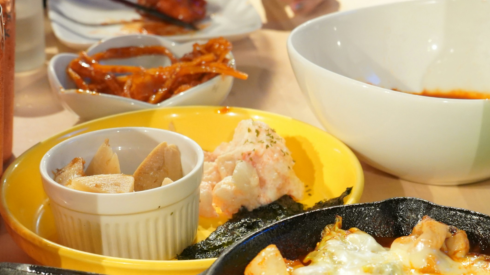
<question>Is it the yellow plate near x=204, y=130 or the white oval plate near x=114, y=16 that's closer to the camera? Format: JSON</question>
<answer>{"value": "yellow plate"}</answer>
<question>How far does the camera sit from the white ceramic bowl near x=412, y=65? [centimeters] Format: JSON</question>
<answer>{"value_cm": 68.9}</answer>
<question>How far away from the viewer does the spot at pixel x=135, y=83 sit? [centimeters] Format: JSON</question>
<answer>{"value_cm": 66.6}</answer>
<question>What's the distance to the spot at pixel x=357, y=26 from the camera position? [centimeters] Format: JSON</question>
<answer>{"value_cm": 67.7}</answer>
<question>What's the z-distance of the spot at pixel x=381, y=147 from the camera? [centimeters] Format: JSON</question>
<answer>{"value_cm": 60.1}</answer>
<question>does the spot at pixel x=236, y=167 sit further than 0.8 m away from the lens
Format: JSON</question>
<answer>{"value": false}</answer>
